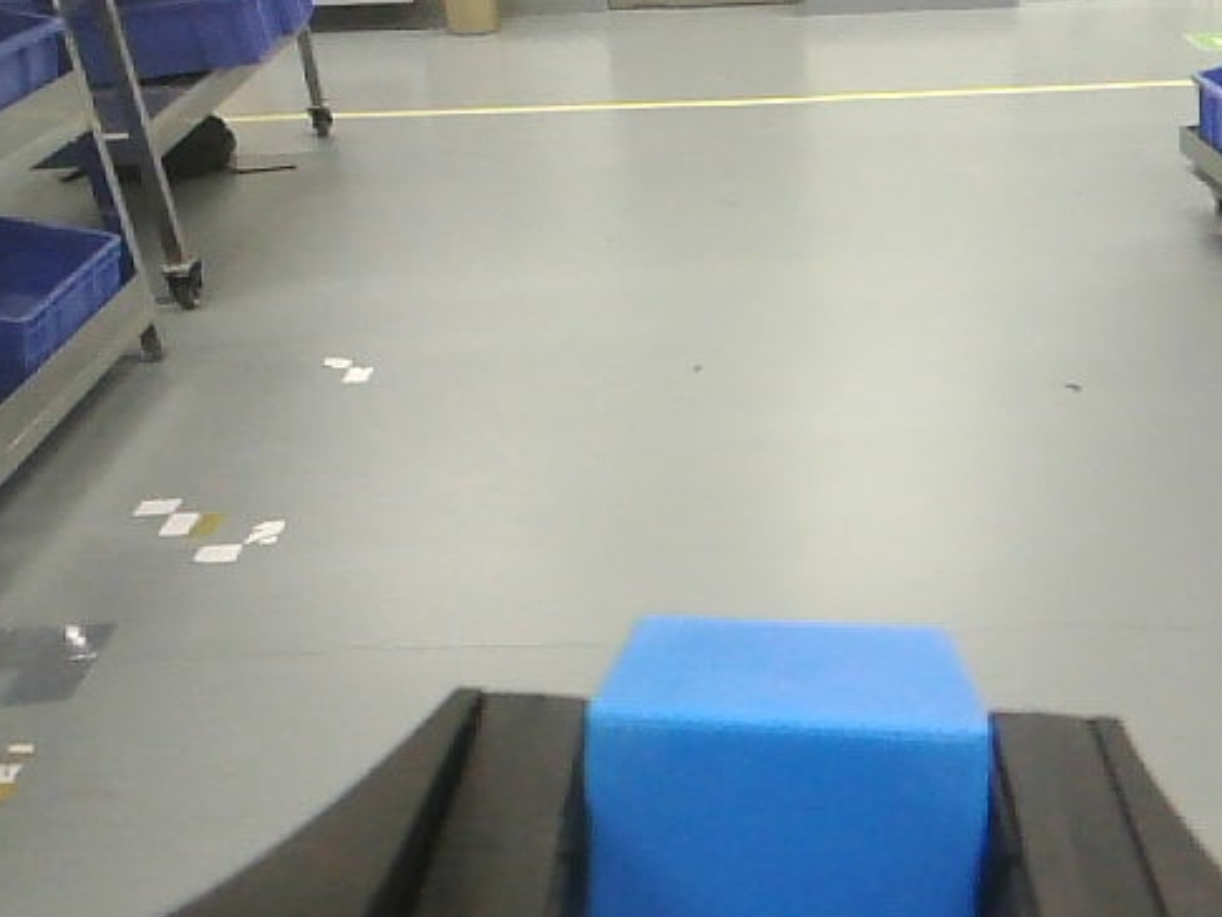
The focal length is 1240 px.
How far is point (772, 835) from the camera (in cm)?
10.3
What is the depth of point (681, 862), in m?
0.104
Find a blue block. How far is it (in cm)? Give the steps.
Pixel: (792, 774)
Edge pixels: (590, 850), (978, 865)
Size in the image = sqrt((978 - 590)**2 + (865 - 850)**2) = 388 px
Physical size ~ 3.2 cm
Distance from the camera = focal length * physical size / size in the image = 1240 * 3.2 / 388 = 10.2 cm
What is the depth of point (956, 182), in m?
3.290
